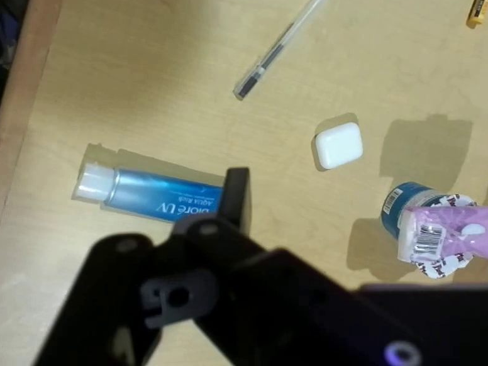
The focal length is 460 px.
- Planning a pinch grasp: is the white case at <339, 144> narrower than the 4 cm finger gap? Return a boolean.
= False
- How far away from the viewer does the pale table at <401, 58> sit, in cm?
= 52.1
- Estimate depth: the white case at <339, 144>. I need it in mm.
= 501
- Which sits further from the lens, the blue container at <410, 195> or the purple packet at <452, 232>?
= blue container
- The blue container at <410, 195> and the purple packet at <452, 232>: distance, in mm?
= 88
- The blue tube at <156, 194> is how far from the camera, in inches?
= 17.2
